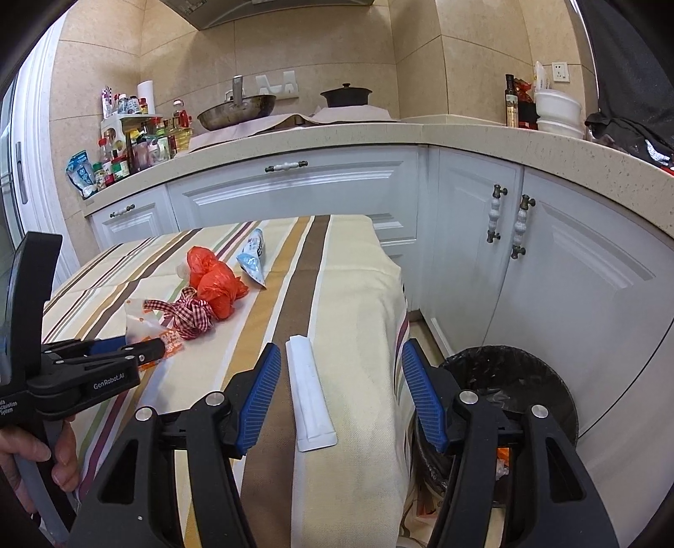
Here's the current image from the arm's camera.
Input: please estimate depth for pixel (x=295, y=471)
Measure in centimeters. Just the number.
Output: 11.5
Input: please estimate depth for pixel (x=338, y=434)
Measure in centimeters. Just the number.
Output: 13.5
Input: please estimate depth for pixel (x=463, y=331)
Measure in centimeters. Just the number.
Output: 65.9
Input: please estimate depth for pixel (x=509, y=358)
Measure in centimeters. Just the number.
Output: 36.5
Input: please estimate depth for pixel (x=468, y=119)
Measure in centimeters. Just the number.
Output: 66.6
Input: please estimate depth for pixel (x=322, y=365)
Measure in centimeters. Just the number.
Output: 18.2
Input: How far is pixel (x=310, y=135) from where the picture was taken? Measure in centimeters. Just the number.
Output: 60.9
